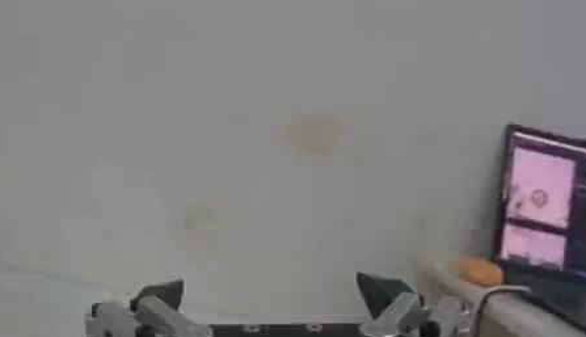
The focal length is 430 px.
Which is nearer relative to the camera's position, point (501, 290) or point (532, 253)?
point (501, 290)

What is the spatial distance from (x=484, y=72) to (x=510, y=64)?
4.6cm

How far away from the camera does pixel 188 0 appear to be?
0.641 metres

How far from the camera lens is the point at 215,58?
0.654 m

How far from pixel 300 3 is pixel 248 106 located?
176mm

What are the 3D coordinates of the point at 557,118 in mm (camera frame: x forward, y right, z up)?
(750, 436, 81)

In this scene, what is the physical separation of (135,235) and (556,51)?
74.2 centimetres

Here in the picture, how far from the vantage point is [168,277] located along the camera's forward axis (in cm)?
67.1

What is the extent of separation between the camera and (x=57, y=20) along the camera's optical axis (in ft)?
2.037

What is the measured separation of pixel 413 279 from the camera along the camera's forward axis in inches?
28.77

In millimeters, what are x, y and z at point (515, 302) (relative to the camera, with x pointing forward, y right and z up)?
(577, 288, -175)

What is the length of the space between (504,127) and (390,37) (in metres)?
0.243

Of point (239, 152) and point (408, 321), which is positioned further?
point (239, 152)

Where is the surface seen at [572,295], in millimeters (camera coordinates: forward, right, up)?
(641, 398, -183)

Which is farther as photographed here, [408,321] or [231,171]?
[231,171]

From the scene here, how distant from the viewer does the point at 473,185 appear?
0.734 metres

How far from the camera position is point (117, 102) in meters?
0.640

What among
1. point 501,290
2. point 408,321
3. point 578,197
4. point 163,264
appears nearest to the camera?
point 408,321

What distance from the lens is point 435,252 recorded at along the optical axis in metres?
0.733

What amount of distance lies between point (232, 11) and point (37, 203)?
427 mm

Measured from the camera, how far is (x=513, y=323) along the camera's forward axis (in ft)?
1.674

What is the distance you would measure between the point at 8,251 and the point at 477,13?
83.5 centimetres

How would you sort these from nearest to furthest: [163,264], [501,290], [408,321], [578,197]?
1. [408,321]
2. [501,290]
3. [163,264]
4. [578,197]
